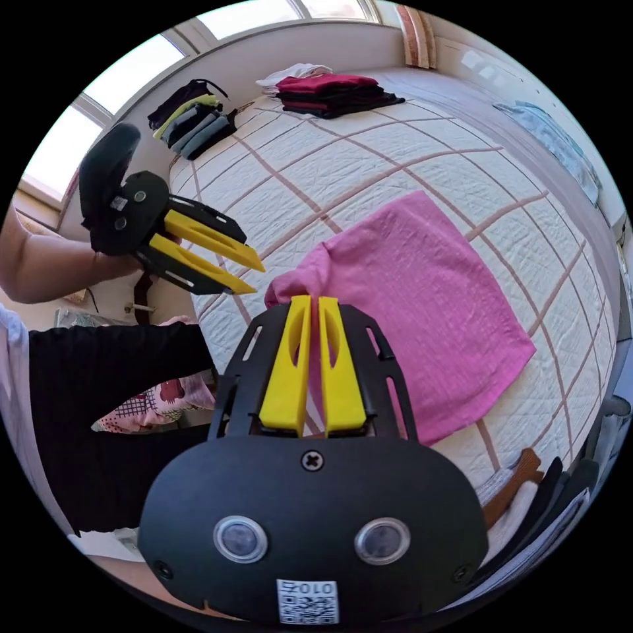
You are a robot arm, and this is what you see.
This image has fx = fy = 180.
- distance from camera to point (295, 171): 30.0 centimetres.
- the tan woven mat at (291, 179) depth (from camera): Not in frame.
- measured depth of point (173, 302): 118.2 centimetres.
